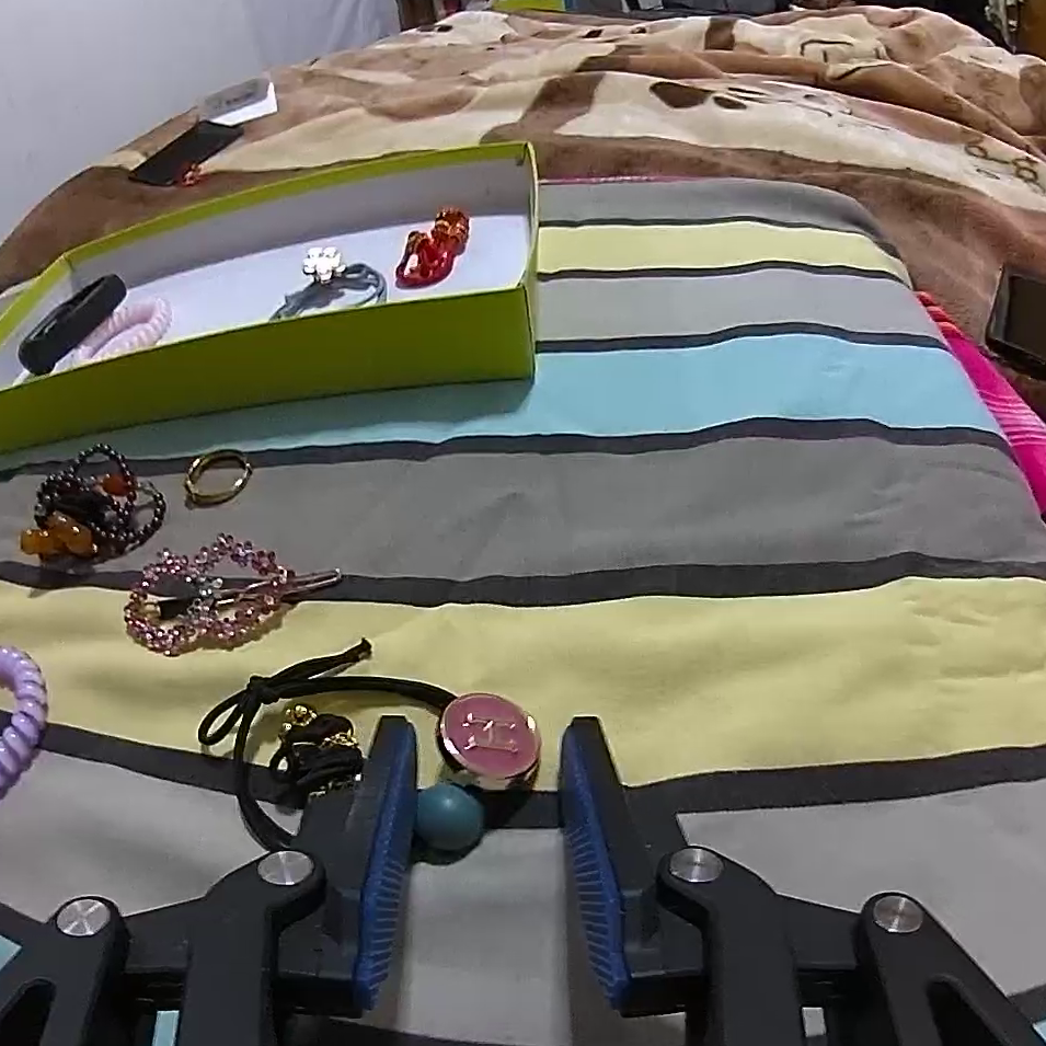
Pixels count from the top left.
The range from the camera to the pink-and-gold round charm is 12.5 cm.
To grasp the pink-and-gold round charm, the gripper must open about 1.9 cm.
